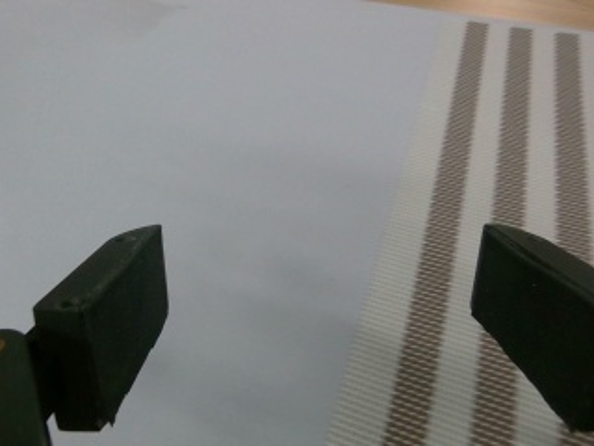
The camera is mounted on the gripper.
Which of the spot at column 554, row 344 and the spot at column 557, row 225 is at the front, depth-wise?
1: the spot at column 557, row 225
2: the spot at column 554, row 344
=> 2
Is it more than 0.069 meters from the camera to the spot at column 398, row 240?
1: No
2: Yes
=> 2
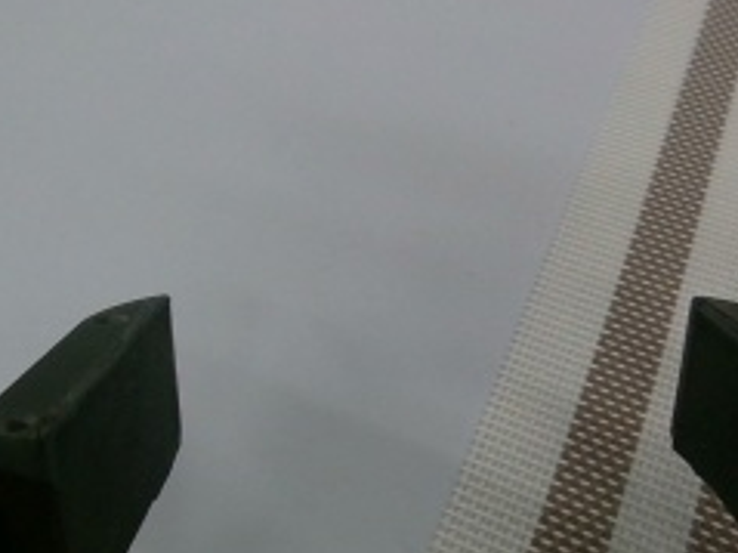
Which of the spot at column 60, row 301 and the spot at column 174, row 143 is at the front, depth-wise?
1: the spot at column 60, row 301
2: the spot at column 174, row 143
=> 1
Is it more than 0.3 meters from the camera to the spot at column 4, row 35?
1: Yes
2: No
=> 2
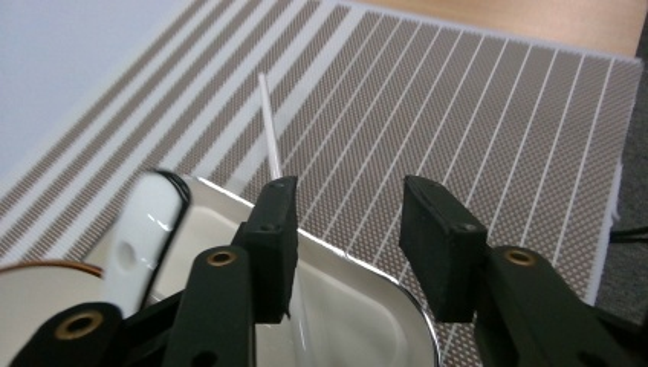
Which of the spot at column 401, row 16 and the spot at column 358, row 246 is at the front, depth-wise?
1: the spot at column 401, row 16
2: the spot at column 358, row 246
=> 2
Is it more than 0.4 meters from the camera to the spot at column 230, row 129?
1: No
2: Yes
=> 1
